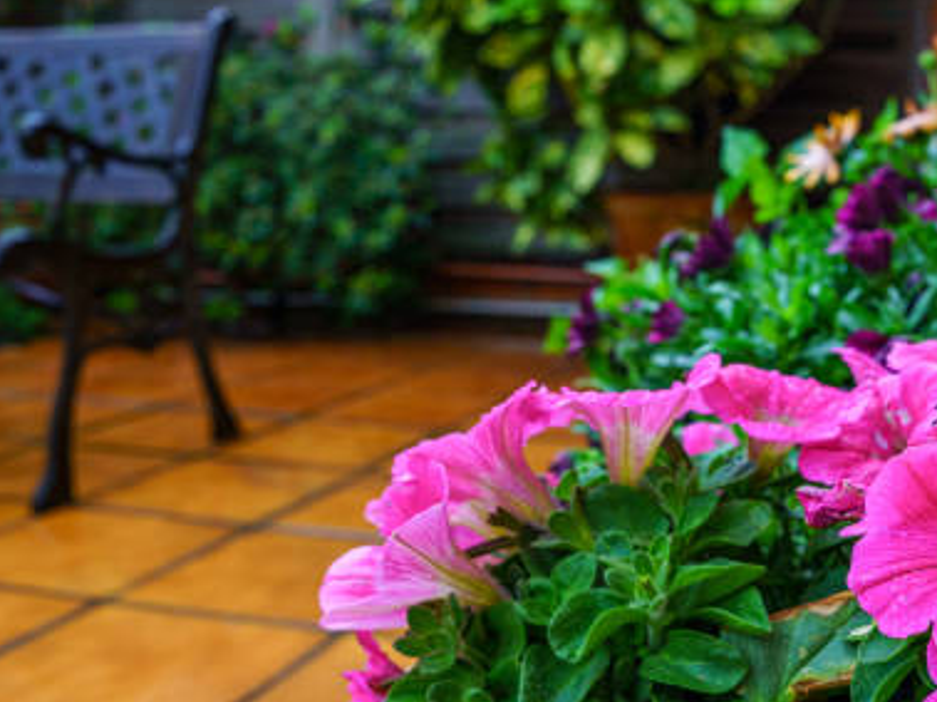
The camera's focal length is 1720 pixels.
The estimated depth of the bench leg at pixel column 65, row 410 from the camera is 9 ft.
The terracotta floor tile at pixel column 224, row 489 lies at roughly 10 ft from the camera.
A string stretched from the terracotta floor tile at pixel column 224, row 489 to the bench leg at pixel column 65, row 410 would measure 1 ft.
